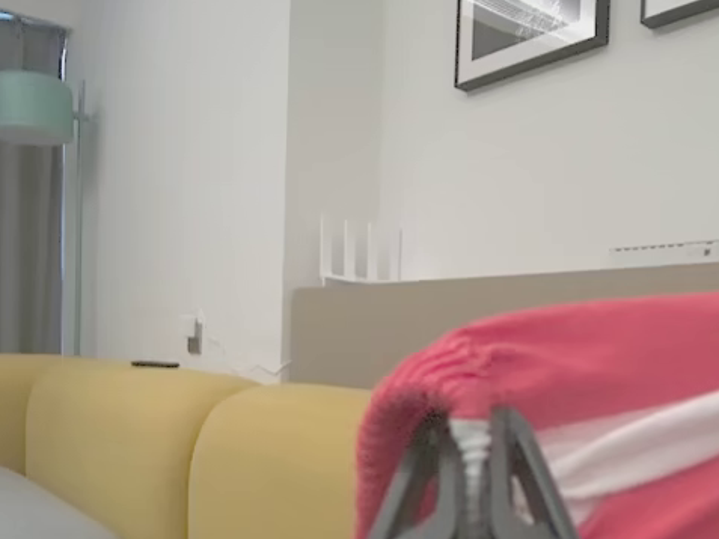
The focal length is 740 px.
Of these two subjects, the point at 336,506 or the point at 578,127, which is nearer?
the point at 336,506

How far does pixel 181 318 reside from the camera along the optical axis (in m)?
2.315

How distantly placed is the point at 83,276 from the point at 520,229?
2.164m

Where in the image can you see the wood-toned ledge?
[710,279]

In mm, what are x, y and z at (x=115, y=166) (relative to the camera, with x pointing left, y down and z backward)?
(870, -361, -2894)

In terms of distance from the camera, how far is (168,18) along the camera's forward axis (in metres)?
2.558

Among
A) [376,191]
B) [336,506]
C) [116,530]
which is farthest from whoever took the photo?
[376,191]

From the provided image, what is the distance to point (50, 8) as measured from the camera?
136.77 inches

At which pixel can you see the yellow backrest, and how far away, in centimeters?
(106,429), 179.5 centimeters

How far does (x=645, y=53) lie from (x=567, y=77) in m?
0.185

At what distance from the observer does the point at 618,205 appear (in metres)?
1.359

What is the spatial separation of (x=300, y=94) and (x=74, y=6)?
2.072 metres

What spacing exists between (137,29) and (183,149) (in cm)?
67.8

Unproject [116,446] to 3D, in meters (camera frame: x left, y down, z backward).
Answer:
(0.549, 0.408, -1.732)

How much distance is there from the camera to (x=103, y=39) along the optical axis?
10.250 ft

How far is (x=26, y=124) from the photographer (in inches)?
112.80

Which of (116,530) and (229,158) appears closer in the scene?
(116,530)

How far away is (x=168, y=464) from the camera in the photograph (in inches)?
58.90

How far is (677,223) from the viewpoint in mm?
1254
